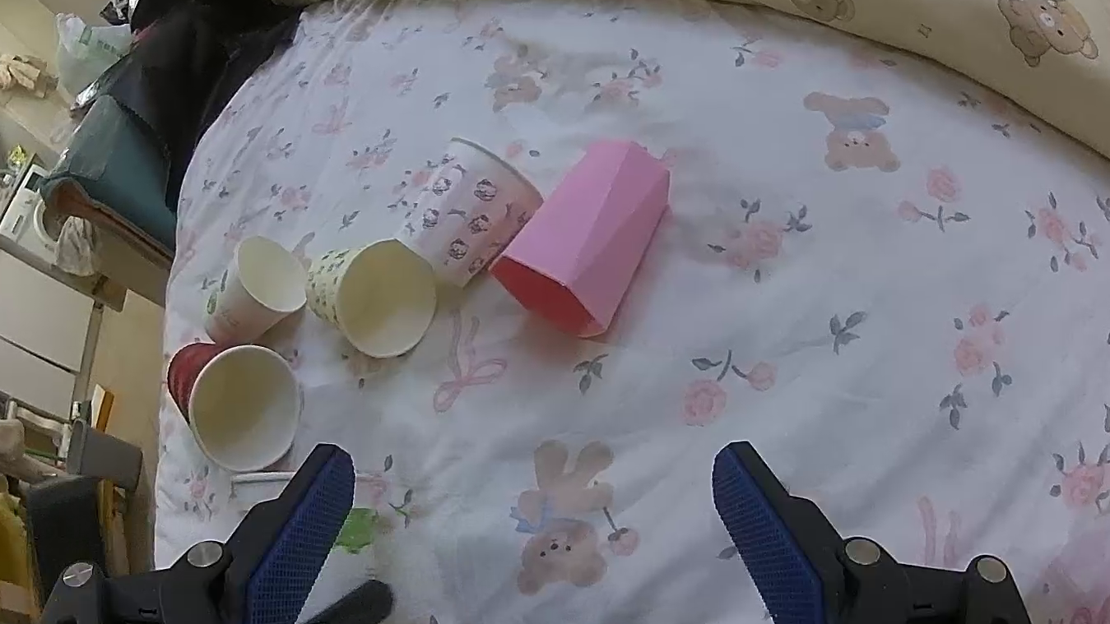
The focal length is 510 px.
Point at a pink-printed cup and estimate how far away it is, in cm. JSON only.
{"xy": [470, 224], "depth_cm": 27.3}
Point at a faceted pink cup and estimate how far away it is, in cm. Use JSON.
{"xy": [587, 245], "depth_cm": 22.8}
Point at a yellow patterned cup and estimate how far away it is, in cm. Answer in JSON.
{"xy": [370, 298], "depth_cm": 27.9}
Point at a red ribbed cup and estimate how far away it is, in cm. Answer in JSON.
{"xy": [235, 402], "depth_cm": 29.2}
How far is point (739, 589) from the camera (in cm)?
17.2
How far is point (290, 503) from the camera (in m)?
0.09
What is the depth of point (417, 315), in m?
0.31
